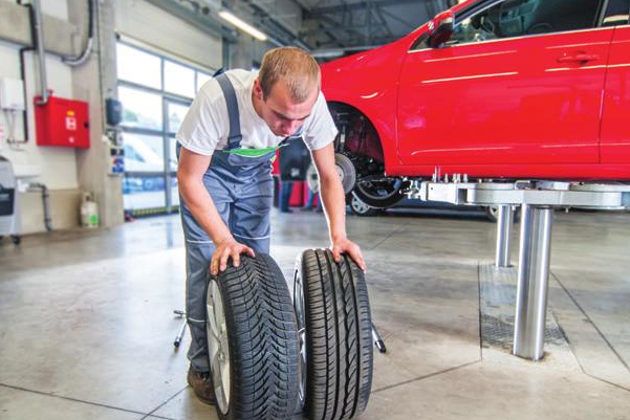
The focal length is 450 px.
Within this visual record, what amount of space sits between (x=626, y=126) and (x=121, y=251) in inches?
174

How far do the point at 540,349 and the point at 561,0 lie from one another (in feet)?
6.53

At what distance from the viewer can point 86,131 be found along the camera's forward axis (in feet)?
22.3

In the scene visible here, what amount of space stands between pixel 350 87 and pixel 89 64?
544 cm

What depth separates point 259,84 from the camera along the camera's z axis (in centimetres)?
130

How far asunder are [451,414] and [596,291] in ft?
7.54

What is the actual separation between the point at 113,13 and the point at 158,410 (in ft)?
23.9

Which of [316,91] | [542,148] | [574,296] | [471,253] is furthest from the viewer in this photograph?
[471,253]

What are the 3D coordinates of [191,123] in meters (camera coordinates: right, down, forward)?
(-0.37, -0.26, 1.39)

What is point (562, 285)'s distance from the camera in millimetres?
3351

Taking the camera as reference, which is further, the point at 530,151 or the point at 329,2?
the point at 329,2

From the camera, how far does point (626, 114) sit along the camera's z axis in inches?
88.9

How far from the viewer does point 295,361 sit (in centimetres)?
127

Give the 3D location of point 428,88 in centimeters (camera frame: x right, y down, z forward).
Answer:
(69, -73, 273)

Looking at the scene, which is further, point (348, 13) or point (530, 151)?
point (348, 13)

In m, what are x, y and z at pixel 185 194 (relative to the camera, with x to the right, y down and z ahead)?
(-0.39, -0.05, 1.37)

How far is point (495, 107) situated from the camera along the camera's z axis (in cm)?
255

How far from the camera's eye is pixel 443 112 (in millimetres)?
2689

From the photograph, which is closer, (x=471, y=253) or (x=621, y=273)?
(x=621, y=273)

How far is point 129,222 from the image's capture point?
7603mm

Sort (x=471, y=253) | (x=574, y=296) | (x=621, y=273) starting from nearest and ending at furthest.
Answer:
(x=574, y=296) → (x=621, y=273) → (x=471, y=253)

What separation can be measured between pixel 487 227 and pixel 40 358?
623 cm

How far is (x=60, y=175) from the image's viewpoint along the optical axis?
6779 mm
